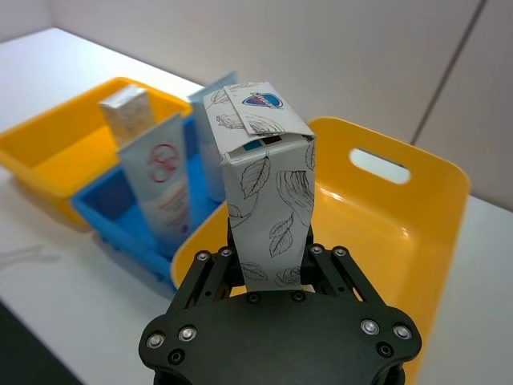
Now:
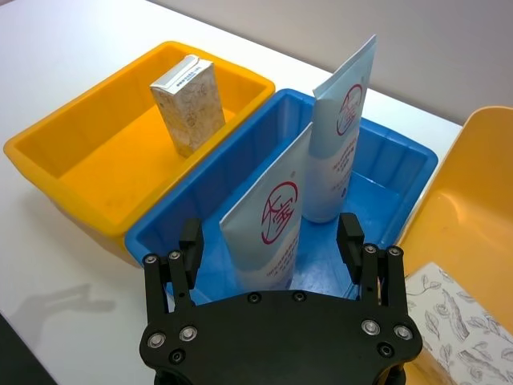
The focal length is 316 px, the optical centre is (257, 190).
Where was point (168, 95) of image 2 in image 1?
[112, 109]
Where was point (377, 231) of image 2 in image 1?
hidden
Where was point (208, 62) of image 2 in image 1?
[144, 89]
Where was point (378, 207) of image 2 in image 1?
hidden
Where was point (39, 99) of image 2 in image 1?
[11, 117]
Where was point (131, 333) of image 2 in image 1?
[72, 275]
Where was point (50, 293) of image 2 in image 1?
[10, 252]
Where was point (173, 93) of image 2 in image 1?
[115, 108]
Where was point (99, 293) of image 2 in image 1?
[50, 251]
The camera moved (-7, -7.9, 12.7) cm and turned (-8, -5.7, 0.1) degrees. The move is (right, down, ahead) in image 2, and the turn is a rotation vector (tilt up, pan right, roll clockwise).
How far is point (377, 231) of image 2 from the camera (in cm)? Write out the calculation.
In image 1: hidden, so can't triangulate
Estimated depth ≈ 32.3 cm
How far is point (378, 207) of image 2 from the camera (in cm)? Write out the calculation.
In image 1: hidden, so can't triangulate
Estimated depth ≈ 33.9 cm
